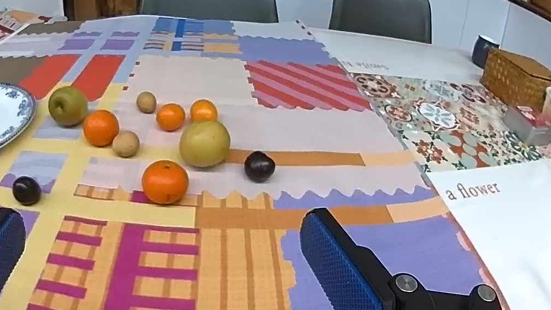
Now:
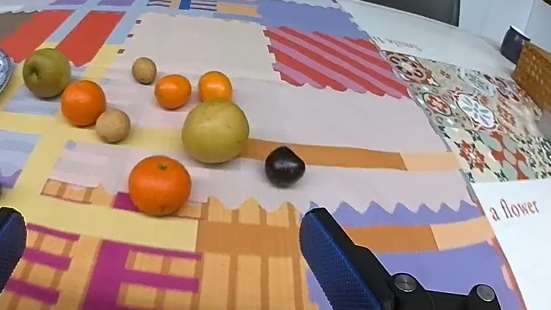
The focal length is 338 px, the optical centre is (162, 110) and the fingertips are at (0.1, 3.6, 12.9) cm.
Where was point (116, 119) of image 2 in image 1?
[128, 139]
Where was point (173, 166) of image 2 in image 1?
[174, 167]
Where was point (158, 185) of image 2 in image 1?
[164, 180]
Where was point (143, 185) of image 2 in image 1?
[153, 181]
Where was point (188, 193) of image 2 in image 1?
[186, 187]
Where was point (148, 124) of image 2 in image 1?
[153, 143]
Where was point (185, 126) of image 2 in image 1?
[181, 141]
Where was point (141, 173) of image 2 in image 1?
[151, 172]
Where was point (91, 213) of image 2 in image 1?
[114, 206]
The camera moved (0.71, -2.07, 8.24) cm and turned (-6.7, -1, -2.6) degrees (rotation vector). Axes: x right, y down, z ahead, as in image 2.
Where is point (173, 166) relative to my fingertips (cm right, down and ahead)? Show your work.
In image 1: (174, 167)
Lens distortion: small
Corrected for the turn = (174, 167) rotated by (6.7, 1, 2.6) degrees = (178, 128)
Parallax in y = 128 - 166 = -38 px
Pixels from centre = 128 - 110 = 18 px
Depth = (focal length * move down - pixels from centre * move ahead) / parallax = (338 * (-2.07) - 18 * 8.24) / (-38) = (-699.66 - 148.32) / (-38) = -847.98 / (-38) = 22.3 cm
Right of the camera = (x - centre x) * depth / focal length = (173 - 162) * 22.3 / 338 = 0.7 cm
Down from the camera = (y - centre y) * depth / focal length = (166 - 110) * 22.3 / 338 = 3.7 cm
Offset = (right, down, depth) - fingertips = (0.7, 3.7, 22.3) - (0.1, 3.6, 12.9) = (0.6, 0.1, 9.4) cm
Would closing now pinch that exact spot? no
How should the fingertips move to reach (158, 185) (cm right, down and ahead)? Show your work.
In image 1: (164, 180)
Lens distortion: small
Corrected for the turn = (164, 180) rotated by (6.7, 1, 2.6) degrees = (168, 140)
Parallax in y = 140 - 185 = -45 px
Pixels from centre = 140 - 110 = 30 px
Depth = (focal length * move down - pixels from centre * move ahead) / parallax = (338 * (-2.07) - 30 * 8.24) / (-45) = (-699.66 - 247.2) / (-45) = -946.86 / (-45) = 21.0 cm
Right of the camera = (x - centre x) * depth / focal length = (158 - 162) * 21.0 / 338 = -0.2 cm
Down from the camera = (y - centre y) * depth / focal length = (185 - 110) * 21.0 / 338 = 4.7 cm
Offset = (right, down, depth) - fingertips = (-0.2, 4.7, 21.0) - (0.1, 3.6, 12.9) = (-0.3, 1.1, 8.1) cm
Would closing now pinch that exact spot? no
